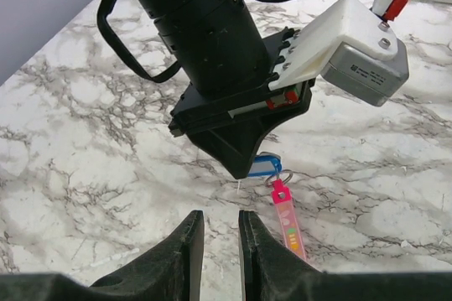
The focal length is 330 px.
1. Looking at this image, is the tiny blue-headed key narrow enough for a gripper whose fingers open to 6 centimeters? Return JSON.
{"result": true}
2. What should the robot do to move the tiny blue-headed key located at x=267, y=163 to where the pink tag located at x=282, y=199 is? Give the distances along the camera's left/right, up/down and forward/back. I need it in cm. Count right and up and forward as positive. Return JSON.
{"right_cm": 1.9, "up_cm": -3.4, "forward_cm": 3.6}
